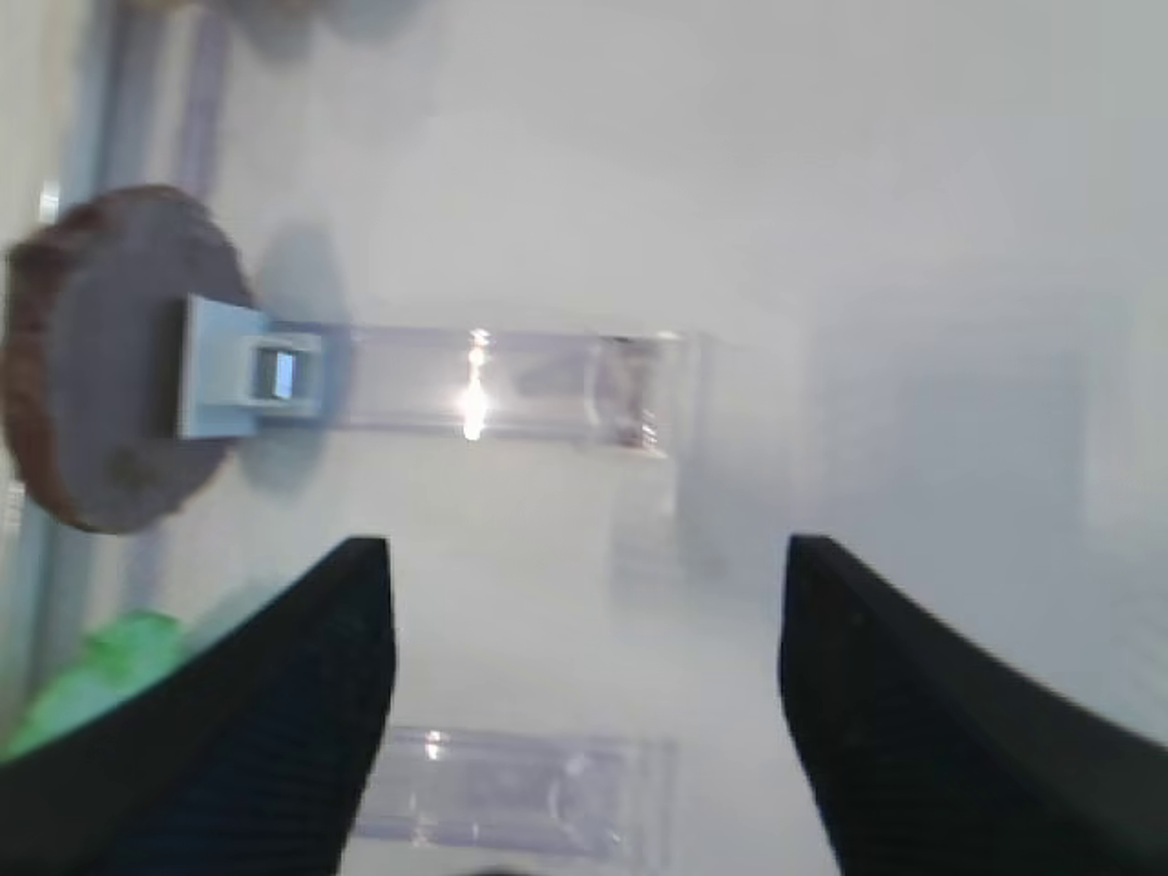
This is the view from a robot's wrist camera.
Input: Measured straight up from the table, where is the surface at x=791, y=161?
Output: 0.0 inches
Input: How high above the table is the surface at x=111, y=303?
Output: 3.0 inches
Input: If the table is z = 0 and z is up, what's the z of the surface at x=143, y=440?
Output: 2.3 inches
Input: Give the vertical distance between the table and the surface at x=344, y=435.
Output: 0.0 inches
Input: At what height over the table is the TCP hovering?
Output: 5.8 inches
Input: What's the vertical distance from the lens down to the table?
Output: 10.6 inches
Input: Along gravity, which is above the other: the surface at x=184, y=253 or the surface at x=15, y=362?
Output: the surface at x=15, y=362
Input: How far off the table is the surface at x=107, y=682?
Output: 2.4 inches
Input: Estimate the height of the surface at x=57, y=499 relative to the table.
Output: 3.3 inches
